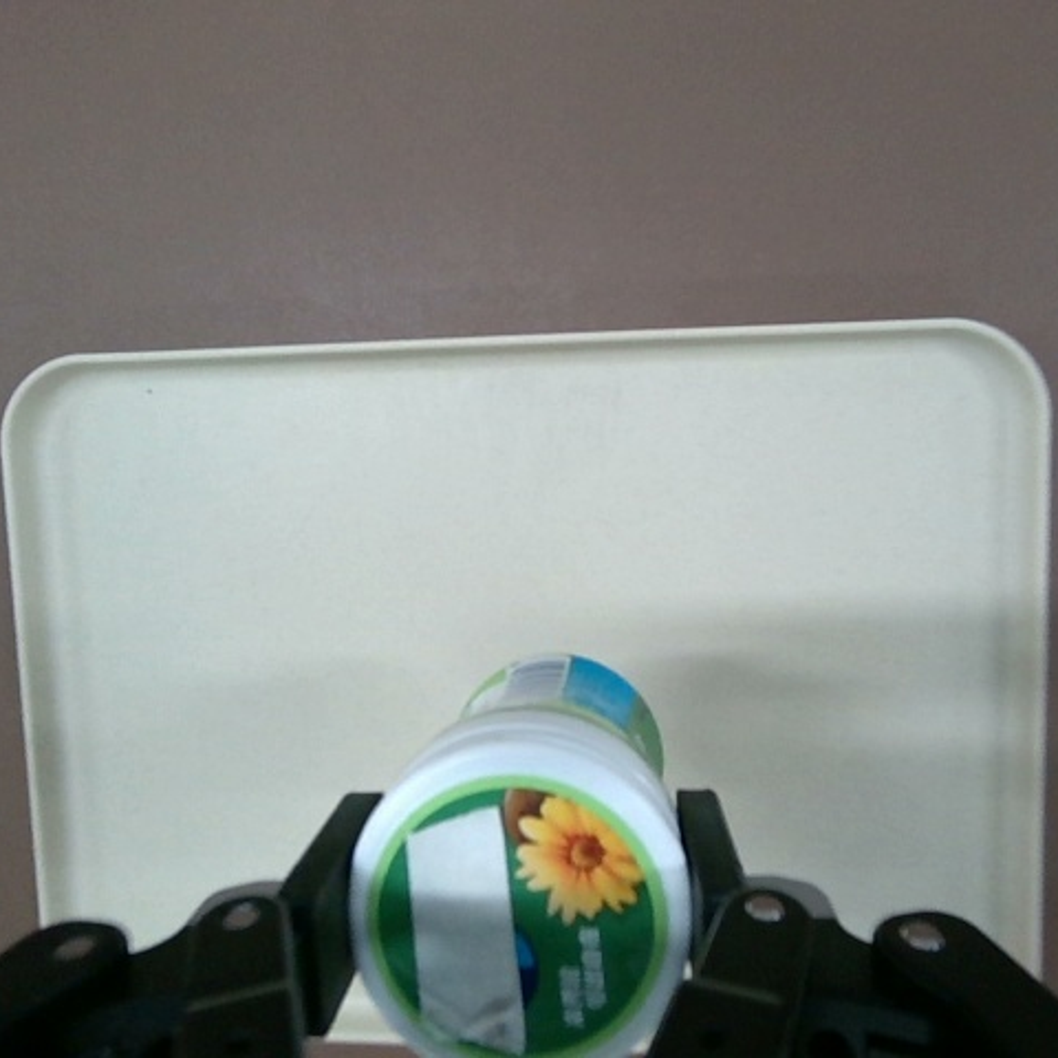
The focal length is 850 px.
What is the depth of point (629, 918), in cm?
12.9
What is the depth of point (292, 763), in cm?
33.5
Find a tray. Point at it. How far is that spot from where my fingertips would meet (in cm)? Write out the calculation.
Where the fingertips would meet: at (532, 822), depth ≈ 15.5 cm
Tray: at (283, 552), depth ≈ 32.8 cm
Ahead = object depth − fingertip depth = 32.8 − 15.5 = 17.3 cm
Right of the fingertips ≈ -10.7 cm
Down from the fingertips ≈ -4.5 cm
Total distance = √(ahead² + right² + down²) = √(17.3² + (-10.7)² + (-4.5)²) = 20.8 cm
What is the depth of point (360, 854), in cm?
12.8
